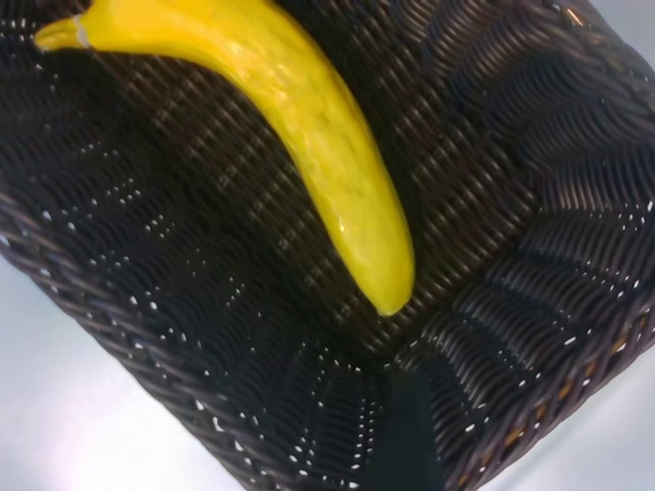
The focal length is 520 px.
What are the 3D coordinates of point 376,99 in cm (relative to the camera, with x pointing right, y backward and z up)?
(2.7, -31.5, 8.1)

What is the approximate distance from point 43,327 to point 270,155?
174 millimetres

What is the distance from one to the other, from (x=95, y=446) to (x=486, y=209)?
0.280 m

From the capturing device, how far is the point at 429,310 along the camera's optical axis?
324mm

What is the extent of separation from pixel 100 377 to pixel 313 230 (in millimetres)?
159

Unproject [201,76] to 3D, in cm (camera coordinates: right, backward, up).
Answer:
(-7.7, -31.3, 9.4)

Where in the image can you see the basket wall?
[101,307]

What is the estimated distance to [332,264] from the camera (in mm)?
320

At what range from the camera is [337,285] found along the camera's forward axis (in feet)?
1.054

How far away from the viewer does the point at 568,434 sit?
33.4cm

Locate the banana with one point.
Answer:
[307, 133]

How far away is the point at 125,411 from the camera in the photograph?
326 millimetres

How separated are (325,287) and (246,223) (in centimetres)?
6.2

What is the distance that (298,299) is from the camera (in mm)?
320

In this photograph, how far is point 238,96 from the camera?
0.314m

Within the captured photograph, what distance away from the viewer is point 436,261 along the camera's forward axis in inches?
12.68
